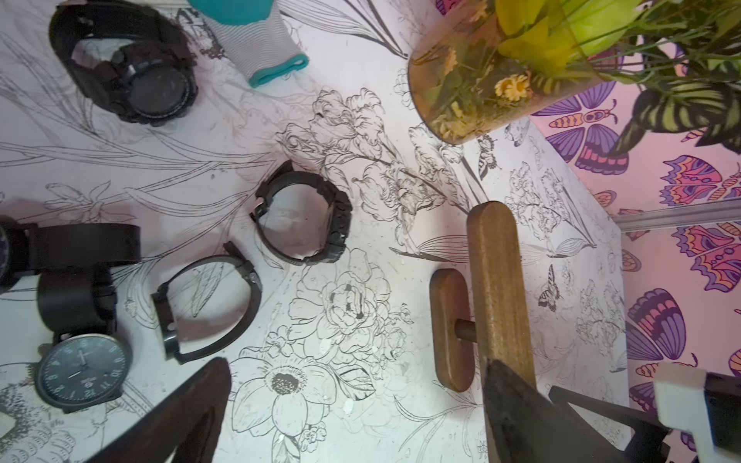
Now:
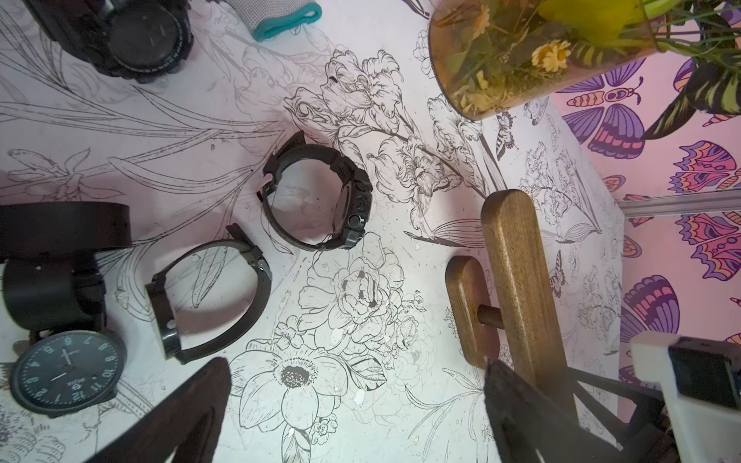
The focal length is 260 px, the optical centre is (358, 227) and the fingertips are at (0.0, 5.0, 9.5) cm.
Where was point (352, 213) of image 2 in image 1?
[332, 230]
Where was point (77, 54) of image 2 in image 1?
[104, 107]
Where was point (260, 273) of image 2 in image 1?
[252, 286]
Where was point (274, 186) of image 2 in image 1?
[266, 209]
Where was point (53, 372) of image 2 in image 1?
[70, 370]
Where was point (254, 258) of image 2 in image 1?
[247, 271]
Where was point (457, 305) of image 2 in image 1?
[444, 317]
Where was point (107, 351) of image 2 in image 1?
[116, 353]
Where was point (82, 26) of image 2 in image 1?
[110, 87]
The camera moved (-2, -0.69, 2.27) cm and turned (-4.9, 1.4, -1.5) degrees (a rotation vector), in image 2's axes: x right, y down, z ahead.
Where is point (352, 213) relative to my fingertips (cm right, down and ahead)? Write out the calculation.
Match in image 1: (332, 230)
Lens distortion: small
Corrected for the turn = (332, 230) rotated by (4.9, -1.4, 1.5) degrees = (326, 207)
Disparity in x = 326 - 352 = -26 px
Pixels from centre = 326 - 358 = -32 px
Depth = (focal length * move right - pixels from centre * move ahead) / disparity = (260 * (-2) - (-32) * 2.27) / (-26) = (-520 - (-72.64)) / (-26) = -447.36 / (-26) = 17.2 cm
Right of the camera = (x - centre x) * depth / focal length = (352 - 358) * 17.2 / 260 = -0.4 cm
Down from the camera = (y - centre y) * depth / focal length = (213 - 227) * 17.2 / 260 = -0.9 cm
Offset = (right, down, depth) - fingertips = (-0.4, -0.9, 17.2) - (0.0, 5.0, 9.5) = (-0.4, -5.9, 7.7) cm
Would closing now pinch that exact spot? no
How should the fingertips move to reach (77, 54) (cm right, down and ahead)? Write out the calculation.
Match in image 1: (104, 107)
Lens distortion: small
Corrected for the turn = (104, 107) rotated by (4.9, -1.4, 1.5) degrees = (83, 68)
Disparity in y = 68 - 54 = 14 px
Pixels from centre = 68 - 227 = -159 px
Depth = (focal length * move down - pixels from centre * move ahead) / disparity = (260 * (-0.69) - (-159) * 2.27) / 14 = (-179.4 - (-360.93)) / 14 = 181.53 / 14 = 13.0 cm
Right of the camera: about -14.1 cm
Down from the camera: about -8.1 cm
Offset = (right, down, depth) - fingertips = (-14.1, -8.1, 13.0) - (0.0, 5.0, 9.5) = (-14.1, -13.1, 3.5) cm
Would closing now pinch that exact spot? no
